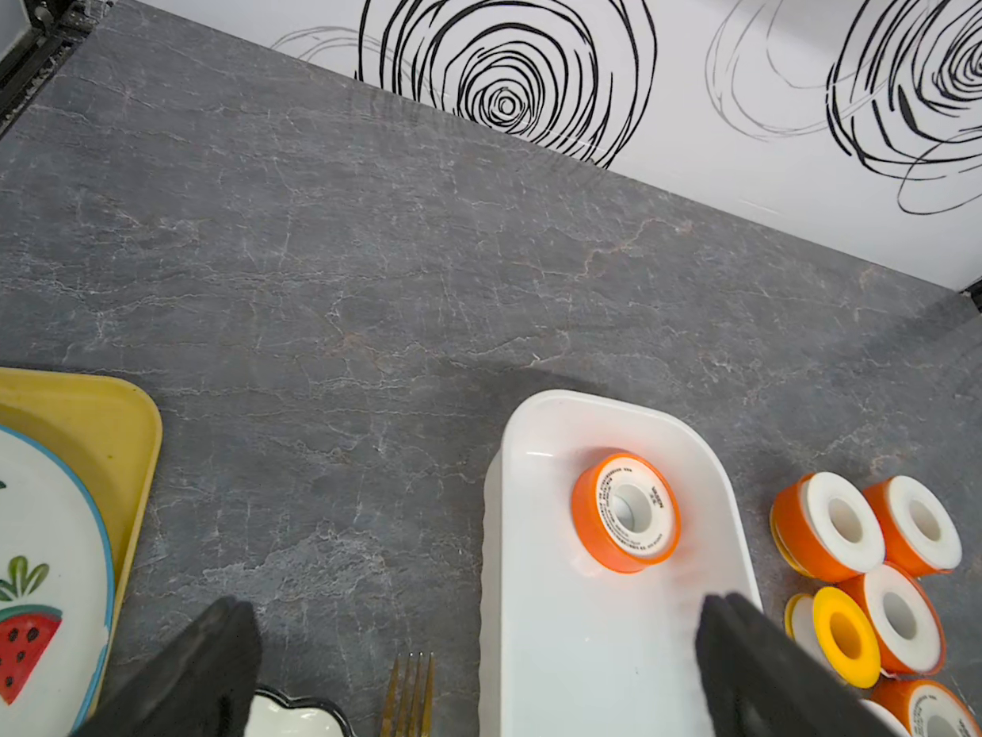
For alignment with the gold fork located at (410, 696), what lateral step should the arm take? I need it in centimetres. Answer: My estimate is 3.5 cm left.
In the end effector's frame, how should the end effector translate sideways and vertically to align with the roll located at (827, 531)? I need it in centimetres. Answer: It's 25.5 cm right and 21.6 cm down in the gripper's frame.
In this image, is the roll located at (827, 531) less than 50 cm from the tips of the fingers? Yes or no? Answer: Yes
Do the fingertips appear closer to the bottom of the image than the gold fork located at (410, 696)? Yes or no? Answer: No.
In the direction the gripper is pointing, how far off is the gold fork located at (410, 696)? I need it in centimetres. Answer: 10.5 cm more.
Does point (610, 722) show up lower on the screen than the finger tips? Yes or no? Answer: Yes.
